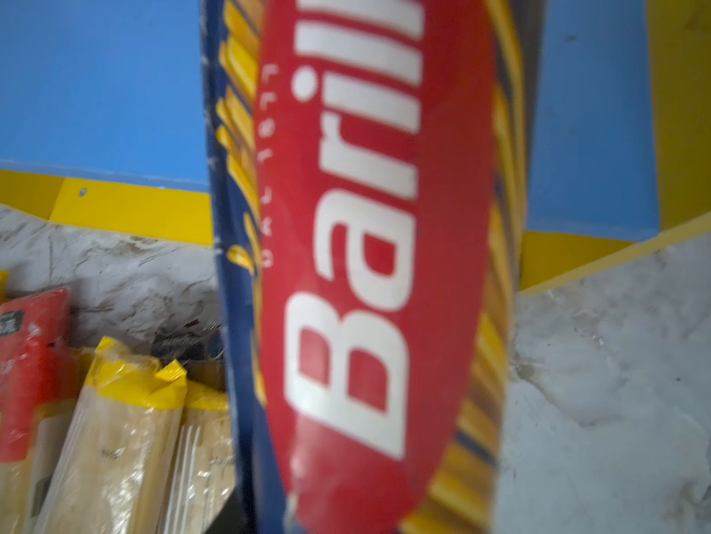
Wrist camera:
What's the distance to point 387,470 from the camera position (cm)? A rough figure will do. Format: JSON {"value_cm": 4}
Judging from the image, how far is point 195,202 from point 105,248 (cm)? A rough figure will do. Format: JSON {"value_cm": 11}
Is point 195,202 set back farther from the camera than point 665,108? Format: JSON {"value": true}
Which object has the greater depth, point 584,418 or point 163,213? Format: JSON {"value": "point 163,213"}
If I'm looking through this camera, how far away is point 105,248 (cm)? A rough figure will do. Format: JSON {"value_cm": 32}
